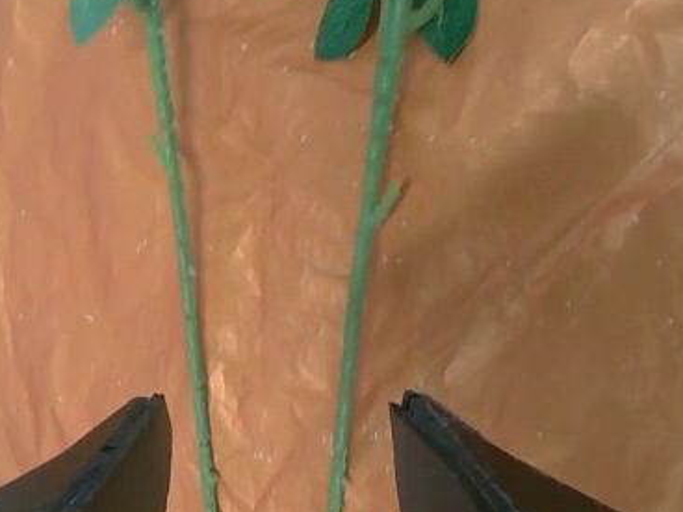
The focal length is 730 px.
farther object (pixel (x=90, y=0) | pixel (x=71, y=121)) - pixel (x=71, y=121)
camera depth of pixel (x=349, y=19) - 0.21 metres
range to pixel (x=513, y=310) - 0.20 metres
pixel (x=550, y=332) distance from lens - 0.19 metres
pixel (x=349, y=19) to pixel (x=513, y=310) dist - 0.09 metres
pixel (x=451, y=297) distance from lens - 0.21 metres
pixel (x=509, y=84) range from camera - 0.19 metres
